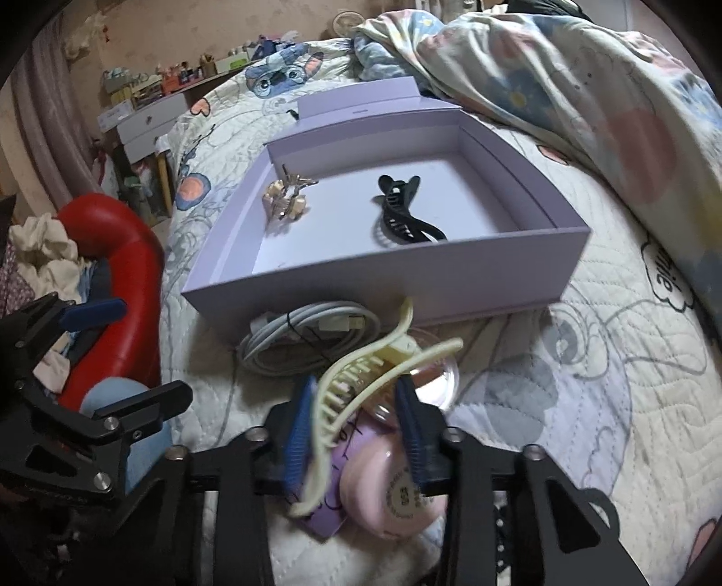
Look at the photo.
Which one is deeper in the image, the box at pixel <497, 280> or the pink compact at pixel <388, 492>?
the box
What is the depth value of the point at <411, 276>, in inches?
4.8 inches
Please give distance of the cream clip at pixel <357, 383> from the box at pixel <497, 280>. (Unit: inches)
3.3 inches
So how far away from us is the point at <303, 441> in this picture, in inches?
3.3 inches
Based on this photo, what's the distance between the pink compact at pixel <388, 492> and the purple booklet at pixel <336, 514>, in inches?
1.3 inches
I want to know how far the purple booklet at pixel <336, 514> is from the camera. (Unit: inches)
3.9 inches
